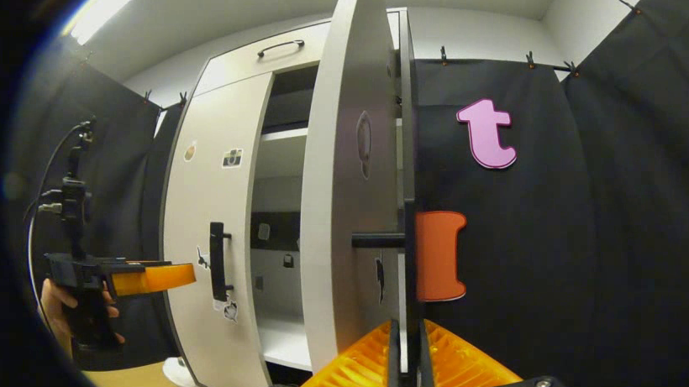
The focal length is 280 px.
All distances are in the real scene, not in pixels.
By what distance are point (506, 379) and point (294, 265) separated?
0.60m

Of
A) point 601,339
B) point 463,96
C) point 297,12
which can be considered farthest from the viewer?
point 297,12

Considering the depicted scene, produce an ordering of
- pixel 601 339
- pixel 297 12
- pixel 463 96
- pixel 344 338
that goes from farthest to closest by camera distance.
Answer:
pixel 297 12 → pixel 463 96 → pixel 601 339 → pixel 344 338

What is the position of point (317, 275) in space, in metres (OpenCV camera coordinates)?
(-0.012, 0.036, 0.100)

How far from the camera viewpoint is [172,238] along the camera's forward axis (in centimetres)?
36.0

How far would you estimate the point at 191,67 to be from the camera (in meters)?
1.93

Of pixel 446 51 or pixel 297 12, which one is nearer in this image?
pixel 446 51

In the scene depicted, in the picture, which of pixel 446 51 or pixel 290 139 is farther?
pixel 446 51

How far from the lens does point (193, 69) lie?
6.263 ft

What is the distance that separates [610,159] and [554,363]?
69.6 cm

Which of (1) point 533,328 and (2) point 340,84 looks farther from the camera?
(1) point 533,328

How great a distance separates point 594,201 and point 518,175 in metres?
0.27

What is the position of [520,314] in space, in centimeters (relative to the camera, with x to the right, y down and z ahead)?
(43.4, 36.1, 51.6)

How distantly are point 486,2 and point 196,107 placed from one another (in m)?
2.33

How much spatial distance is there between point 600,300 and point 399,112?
0.76 meters

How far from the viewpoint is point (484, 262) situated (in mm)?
600

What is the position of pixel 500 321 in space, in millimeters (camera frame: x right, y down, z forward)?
(382, 382, 531)

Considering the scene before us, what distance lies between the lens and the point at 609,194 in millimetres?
479

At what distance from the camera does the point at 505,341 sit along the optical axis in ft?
1.66

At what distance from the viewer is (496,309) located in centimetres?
54.9

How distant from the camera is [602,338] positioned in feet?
1.17

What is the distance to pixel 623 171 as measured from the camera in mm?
432

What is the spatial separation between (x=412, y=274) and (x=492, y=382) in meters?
0.07
